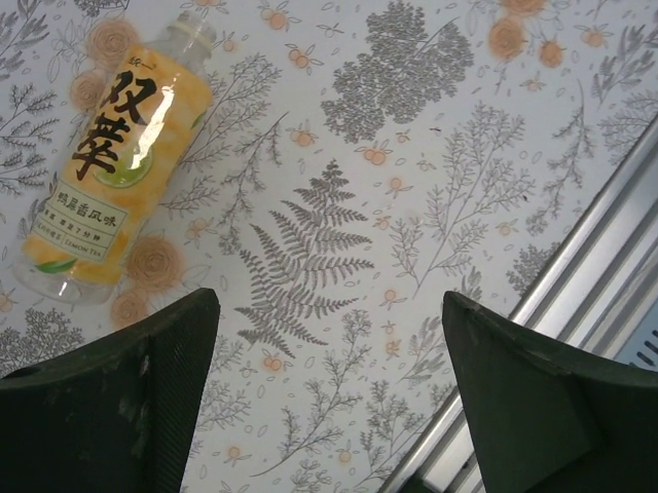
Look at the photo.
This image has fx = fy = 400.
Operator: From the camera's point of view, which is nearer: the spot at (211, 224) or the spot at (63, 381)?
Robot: The spot at (63, 381)
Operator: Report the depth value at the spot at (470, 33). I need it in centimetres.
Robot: 31.9 centimeters
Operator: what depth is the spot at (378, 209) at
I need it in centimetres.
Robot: 32.0 centimeters
